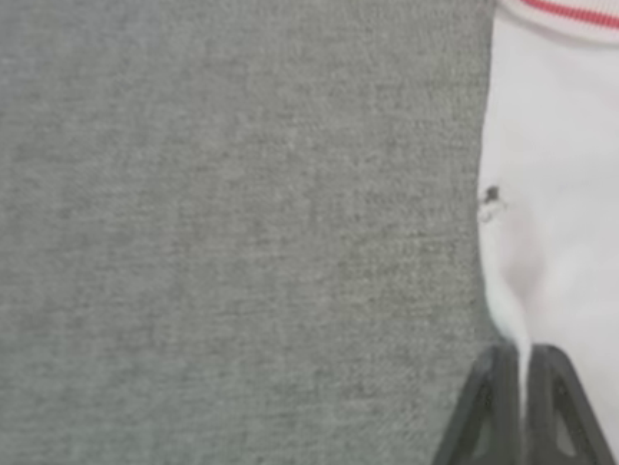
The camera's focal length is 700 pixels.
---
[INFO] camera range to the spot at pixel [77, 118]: 15.5 centimeters
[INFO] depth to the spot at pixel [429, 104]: 14.1 centimeters
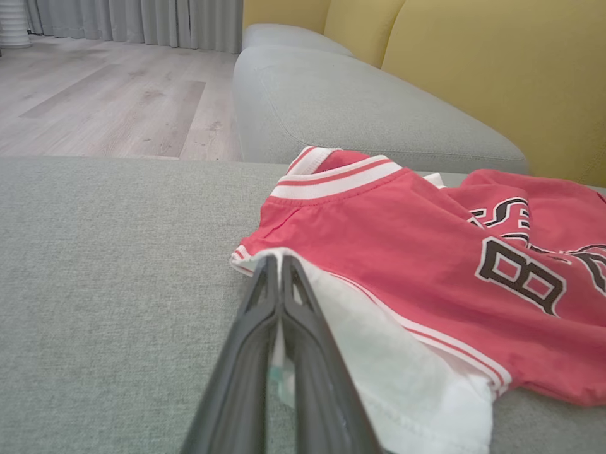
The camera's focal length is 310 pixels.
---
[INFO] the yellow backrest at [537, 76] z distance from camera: 73.8 centimeters
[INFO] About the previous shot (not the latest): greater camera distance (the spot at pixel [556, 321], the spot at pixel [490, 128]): the spot at pixel [490, 128]
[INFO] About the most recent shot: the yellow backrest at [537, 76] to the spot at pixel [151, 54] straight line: 282.5 centimeters
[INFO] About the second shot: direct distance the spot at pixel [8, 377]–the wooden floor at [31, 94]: 194.4 centimeters
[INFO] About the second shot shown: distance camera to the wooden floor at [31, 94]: 143.5 centimeters
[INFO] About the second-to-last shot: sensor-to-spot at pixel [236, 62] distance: 15.9 centimeters
